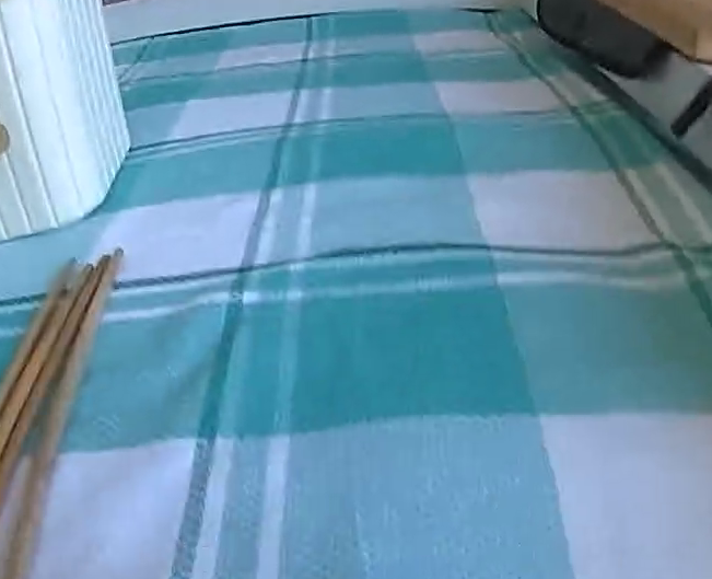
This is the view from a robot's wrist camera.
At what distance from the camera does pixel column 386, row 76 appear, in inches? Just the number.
19.5
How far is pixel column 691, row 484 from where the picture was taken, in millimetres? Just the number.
163
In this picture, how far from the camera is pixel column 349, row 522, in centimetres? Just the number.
16.3
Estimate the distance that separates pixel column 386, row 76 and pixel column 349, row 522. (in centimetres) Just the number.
40.0
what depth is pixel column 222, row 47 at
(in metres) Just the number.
0.628
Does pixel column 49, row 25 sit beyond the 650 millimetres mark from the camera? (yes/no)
no
